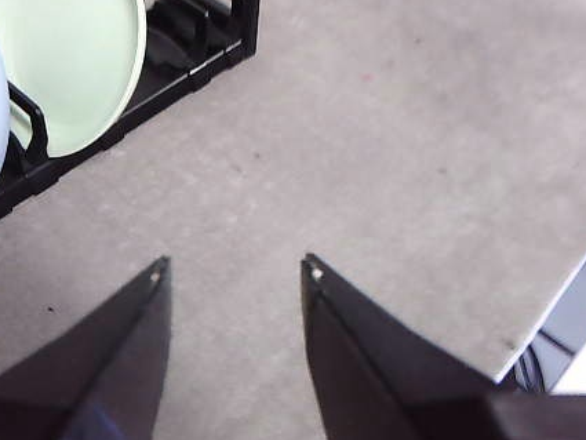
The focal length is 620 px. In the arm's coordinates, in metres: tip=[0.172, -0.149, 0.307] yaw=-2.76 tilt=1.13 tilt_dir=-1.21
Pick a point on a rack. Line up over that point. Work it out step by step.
Rack: at (39, 149)
Where the gripper would land: below the picture
Error right in the picture ≈ -0.153 m
Error up in the picture ≈ 0.283 m
Picture right, in the arm's axes = (cos(yaw), sin(yaw)) = (cos(-2.76), sin(-2.76)) = (-0.928, -0.372)
Picture up, in the arm's axes = (-sin(yaw), cos(yaw)) = (0.372, -0.928)
Move = error right · picture right + error up · picture up = -0.153 · (-0.928, -0.372) + 0.283 · (0.372, -0.928) = (0.247, -0.206) m
Target = tip + move = (0.172, -0.149) + (0.247, -0.206) = (0.419, -0.355) m
Length of the move = √(0.247² + (-0.206)²) = 0.322 m
Lined up to begin with (within 0.02 m)? 0.322 ≥ 0.02, so no
